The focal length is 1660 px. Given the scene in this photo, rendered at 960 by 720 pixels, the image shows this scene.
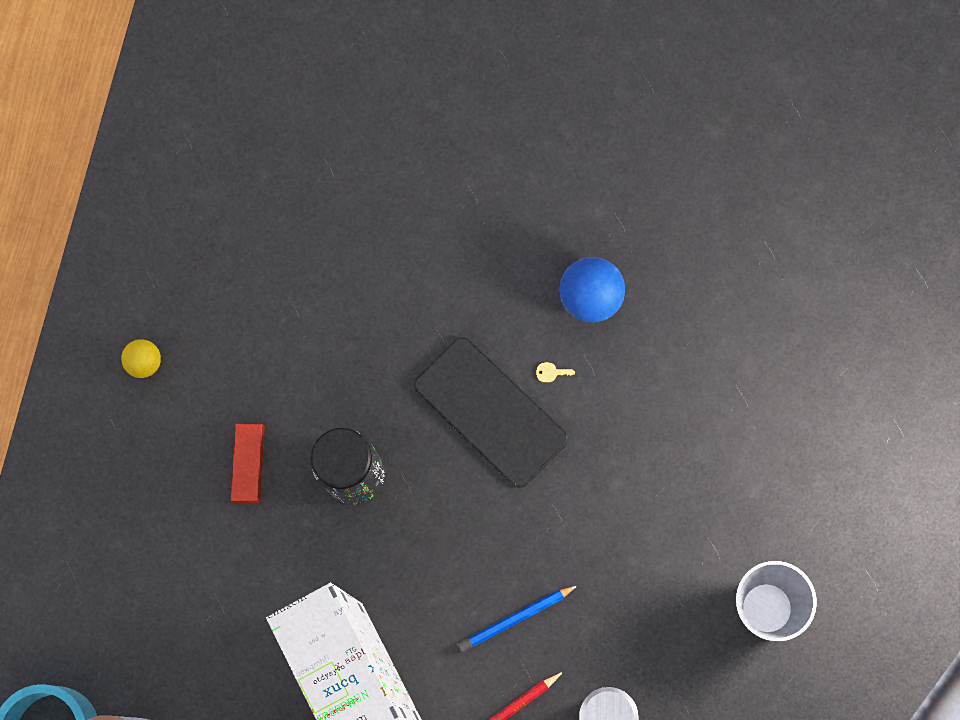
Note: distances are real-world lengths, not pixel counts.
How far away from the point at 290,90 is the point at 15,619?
2.050 feet

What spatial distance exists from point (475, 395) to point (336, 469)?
7.21 inches

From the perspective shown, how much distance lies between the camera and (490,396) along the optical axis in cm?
169.5

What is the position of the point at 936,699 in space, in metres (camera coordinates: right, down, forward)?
(0.345, 0.256, 1.253)

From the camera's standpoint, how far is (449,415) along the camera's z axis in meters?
1.693

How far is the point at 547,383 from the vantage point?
1.702 meters

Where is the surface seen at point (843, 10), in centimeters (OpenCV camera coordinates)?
(38.9, -37.4, 177.7)

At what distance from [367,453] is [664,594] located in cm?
32.9

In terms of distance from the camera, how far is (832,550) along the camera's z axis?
1646mm

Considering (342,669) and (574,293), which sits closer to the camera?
(342,669)

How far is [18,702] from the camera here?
5.314 ft

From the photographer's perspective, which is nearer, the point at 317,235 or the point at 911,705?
the point at 911,705

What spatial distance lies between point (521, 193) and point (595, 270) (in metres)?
0.145

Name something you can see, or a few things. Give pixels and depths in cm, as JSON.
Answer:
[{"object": "block", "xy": [247, 463], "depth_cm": 168.7}]

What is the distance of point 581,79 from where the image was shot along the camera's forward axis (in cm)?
177.7

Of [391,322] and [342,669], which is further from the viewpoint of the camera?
[391,322]

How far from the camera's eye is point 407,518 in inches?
66.11

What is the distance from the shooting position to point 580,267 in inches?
65.59
